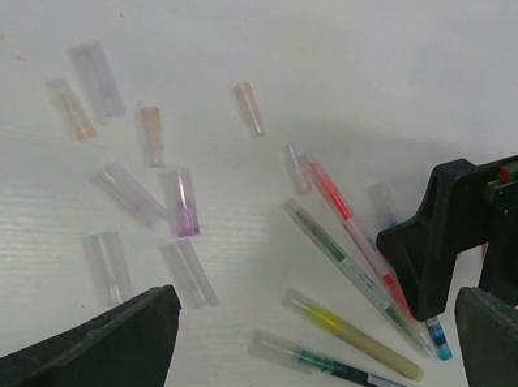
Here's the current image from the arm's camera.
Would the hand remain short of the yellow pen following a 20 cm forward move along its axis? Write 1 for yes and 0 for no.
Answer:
0
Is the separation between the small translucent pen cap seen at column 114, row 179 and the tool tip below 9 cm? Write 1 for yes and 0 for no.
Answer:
0
